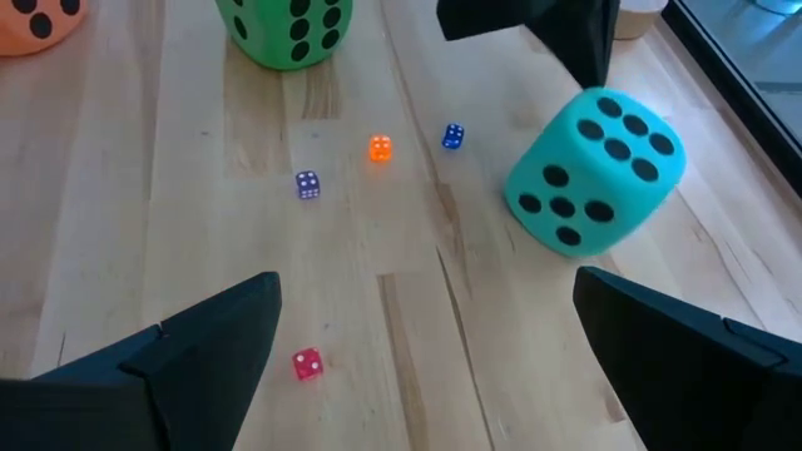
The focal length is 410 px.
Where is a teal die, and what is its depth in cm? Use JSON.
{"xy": [597, 173], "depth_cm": 22.5}
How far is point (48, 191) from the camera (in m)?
0.240
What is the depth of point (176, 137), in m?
0.276
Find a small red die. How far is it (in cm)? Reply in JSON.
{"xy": [307, 362], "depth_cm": 21.3}
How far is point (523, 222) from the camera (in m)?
0.289
